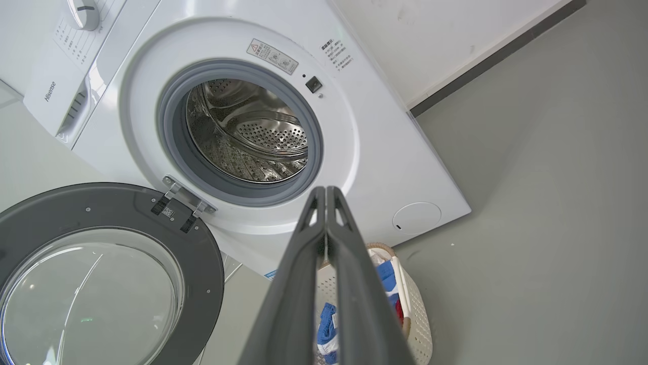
Which sits in front relative to the camera, pixel (418, 20) or pixel (192, 236)?
Pixel (192, 236).
Need depth of pixel (70, 236) from the camera.
~45.1 centimetres.
Which is farther away in this picture, pixel (547, 244) or pixel (578, 123)?
Pixel (578, 123).
What distance separates pixel (451, 186) from the camera?
~53.9 centimetres.
Tell me the distance from the viewpoint to pixel (68, 97).
~46.3 centimetres.
